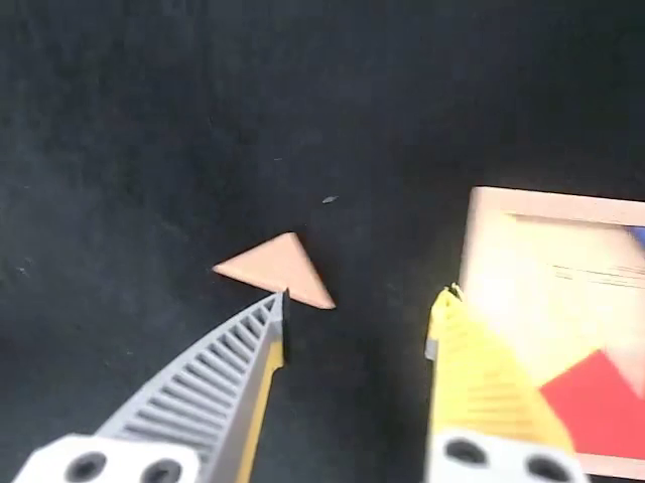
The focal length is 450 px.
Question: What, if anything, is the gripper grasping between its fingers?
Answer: The gripper is not grasping anything between its fingers, which are open.

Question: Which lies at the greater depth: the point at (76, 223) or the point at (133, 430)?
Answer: The point at (76, 223)

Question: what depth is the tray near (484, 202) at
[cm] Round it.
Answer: 20 cm

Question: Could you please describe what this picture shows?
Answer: The picture shows the two fingers of a gripper, one grey and one yellow, over a dark surface with a peach-coloured triangular piece near the centre and, at the right, a partly visible light wooden tray containing red and blue pieces.

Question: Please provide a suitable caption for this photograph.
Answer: A two-fingered gripper is positioned above a dark surface near a small triangular piece and a shallow tray.

